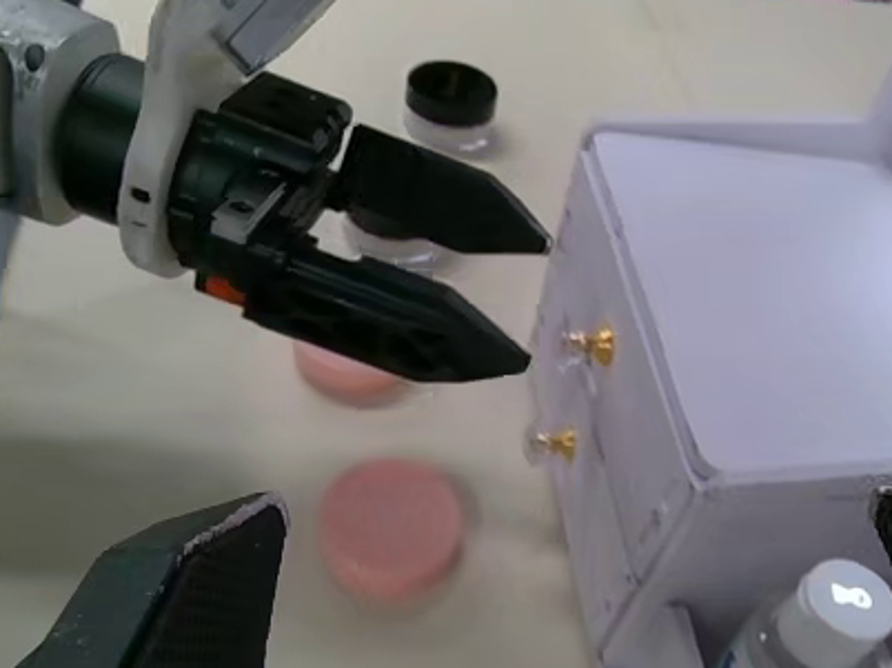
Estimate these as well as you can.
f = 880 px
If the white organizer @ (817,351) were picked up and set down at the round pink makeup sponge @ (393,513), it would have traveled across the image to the left.
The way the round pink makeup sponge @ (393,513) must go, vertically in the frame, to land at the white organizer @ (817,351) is up.
